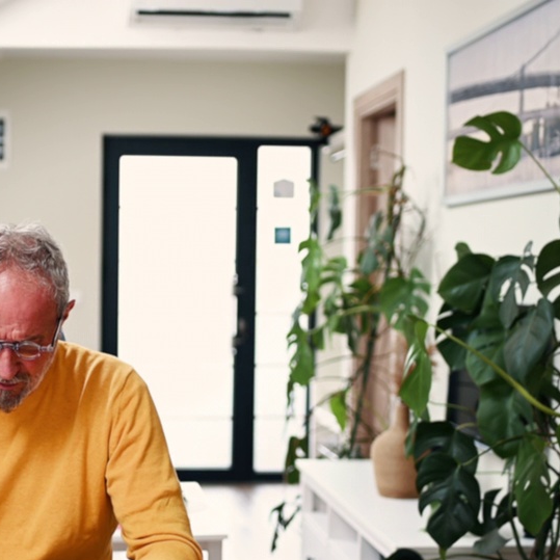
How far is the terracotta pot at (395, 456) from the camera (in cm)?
355.7
